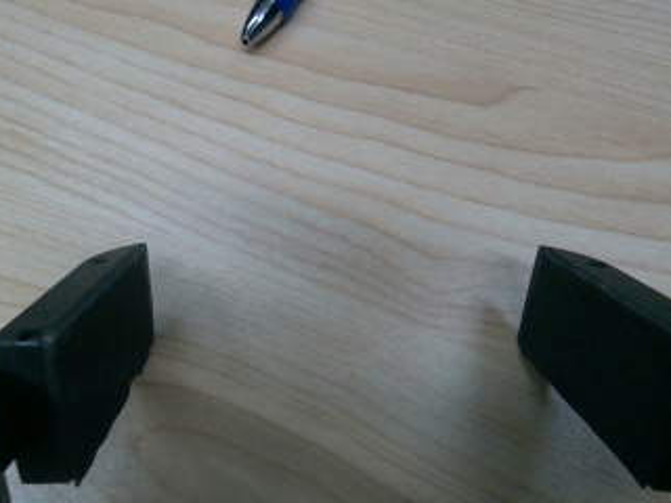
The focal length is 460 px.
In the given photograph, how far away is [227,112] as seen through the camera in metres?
0.130

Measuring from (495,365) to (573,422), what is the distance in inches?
0.73

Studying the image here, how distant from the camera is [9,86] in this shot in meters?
0.129

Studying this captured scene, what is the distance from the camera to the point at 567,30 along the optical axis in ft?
0.512

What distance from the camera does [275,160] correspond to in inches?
4.85

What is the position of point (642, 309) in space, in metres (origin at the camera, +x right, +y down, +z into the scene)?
(0.043, 0.008, 0.069)

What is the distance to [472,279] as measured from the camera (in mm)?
112

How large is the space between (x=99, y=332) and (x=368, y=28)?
12.9 centimetres

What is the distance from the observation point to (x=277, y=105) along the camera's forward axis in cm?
13.2

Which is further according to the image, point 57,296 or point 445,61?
point 445,61

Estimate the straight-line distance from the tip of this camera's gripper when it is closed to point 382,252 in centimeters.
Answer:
1.5

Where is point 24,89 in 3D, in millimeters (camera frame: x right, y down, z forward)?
(-94, -49, 129)

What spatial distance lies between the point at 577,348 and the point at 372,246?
50 mm

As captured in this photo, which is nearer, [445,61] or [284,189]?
[284,189]

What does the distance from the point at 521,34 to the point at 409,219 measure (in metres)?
0.083

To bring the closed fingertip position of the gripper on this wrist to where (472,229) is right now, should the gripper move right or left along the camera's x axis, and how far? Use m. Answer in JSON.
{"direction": "right", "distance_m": 0.037}

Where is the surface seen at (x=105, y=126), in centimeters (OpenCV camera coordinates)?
(-6.6, -3.6, 12.4)

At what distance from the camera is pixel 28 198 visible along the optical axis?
11.2cm

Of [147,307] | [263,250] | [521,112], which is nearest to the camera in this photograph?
[147,307]

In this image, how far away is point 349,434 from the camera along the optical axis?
9.5cm

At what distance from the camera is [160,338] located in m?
0.100

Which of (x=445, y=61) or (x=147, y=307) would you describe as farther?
(x=445, y=61)

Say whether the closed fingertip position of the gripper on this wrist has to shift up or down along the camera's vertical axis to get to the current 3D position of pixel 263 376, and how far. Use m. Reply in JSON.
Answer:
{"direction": "down", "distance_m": 0.021}

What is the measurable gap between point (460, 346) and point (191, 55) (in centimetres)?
11.6

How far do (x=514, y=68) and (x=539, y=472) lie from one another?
0.375 ft

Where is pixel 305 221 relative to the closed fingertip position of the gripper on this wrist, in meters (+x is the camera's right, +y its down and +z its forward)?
(-0.006, -0.014, 0.003)

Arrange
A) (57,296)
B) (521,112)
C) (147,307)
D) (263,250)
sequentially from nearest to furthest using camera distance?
1. (57,296)
2. (147,307)
3. (263,250)
4. (521,112)
